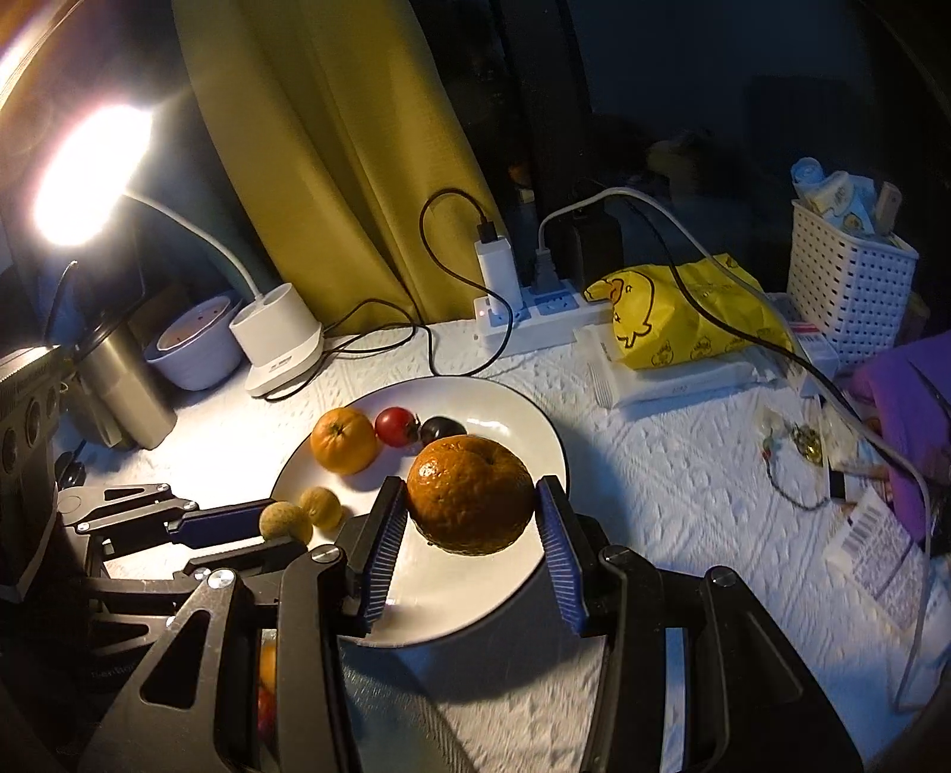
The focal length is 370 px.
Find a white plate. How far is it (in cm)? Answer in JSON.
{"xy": [440, 591], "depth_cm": 15.9}
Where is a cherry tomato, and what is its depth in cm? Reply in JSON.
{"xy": [397, 427], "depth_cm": 23.0}
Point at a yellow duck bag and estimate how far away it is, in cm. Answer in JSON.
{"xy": [658, 328], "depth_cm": 20.0}
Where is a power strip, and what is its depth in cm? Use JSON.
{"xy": [550, 317], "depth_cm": 28.8}
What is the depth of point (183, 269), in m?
0.401
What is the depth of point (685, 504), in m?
0.165
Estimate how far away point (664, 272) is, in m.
0.220
